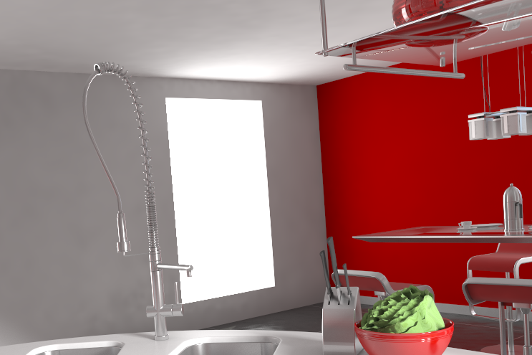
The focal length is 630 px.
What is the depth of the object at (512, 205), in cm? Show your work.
Edges: (511, 183), (513, 233)
Real span: about 30.3 cm
Span in pixels = sqrt((513 - 511)^2 + (233 - 183)^2) = 50 px
Depth = focal length * real span / span in pixels = 630 * 30.3 / 50 = 381.8 cm
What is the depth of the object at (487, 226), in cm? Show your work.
Edges: (470, 226), (503, 225)
Real span: about 22.2 cm
Span in pixels = sqrt((503 - 470)^2 + (226 - 225)^2) = 33 px
Depth = focal length * real span / span in pixels = 630 * 22.2 / 33 = 423.8 cm
